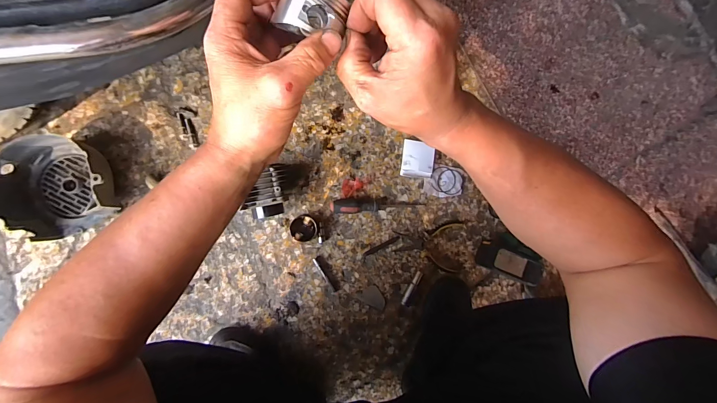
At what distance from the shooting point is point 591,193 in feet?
0.876

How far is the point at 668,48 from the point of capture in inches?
28.86

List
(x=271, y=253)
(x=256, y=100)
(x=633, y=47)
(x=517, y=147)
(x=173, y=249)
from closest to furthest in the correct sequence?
(x=256, y=100)
(x=173, y=249)
(x=517, y=147)
(x=271, y=253)
(x=633, y=47)

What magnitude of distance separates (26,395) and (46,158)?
57.2 centimetres

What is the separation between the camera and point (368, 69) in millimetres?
234

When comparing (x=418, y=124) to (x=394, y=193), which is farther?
(x=394, y=193)

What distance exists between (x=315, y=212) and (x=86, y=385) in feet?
1.515

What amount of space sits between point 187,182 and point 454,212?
561 millimetres

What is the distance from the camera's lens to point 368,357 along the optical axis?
65.8cm

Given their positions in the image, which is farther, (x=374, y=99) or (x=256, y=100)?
(x=374, y=99)

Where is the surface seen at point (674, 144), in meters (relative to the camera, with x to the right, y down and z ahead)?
(0.706, -0.128, 0.726)

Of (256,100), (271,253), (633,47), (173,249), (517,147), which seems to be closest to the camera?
(256,100)

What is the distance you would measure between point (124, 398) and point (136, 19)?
285 mm

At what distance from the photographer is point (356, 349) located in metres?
0.655

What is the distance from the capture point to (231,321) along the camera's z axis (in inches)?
25.01

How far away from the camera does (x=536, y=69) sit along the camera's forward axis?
0.708 m

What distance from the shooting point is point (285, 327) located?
647mm

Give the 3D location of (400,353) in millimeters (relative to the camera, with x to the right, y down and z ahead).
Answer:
(85, 312, 668)

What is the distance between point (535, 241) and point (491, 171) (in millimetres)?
89

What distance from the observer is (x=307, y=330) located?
650 mm

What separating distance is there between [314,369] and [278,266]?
21.8 centimetres

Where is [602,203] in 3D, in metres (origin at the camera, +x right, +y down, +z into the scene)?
(0.198, 0.002, 0.265)

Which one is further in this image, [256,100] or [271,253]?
[271,253]
